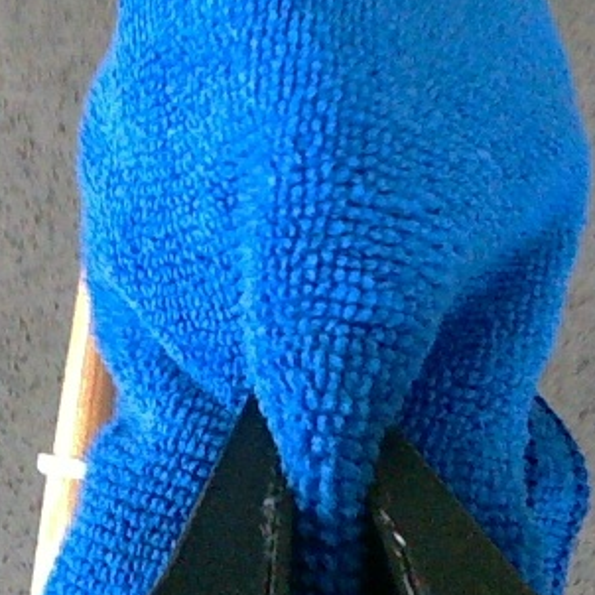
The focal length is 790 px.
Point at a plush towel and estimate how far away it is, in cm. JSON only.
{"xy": [330, 113], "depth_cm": 9.8}
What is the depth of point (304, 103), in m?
0.100
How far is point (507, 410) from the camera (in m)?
0.100
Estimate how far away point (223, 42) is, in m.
0.114
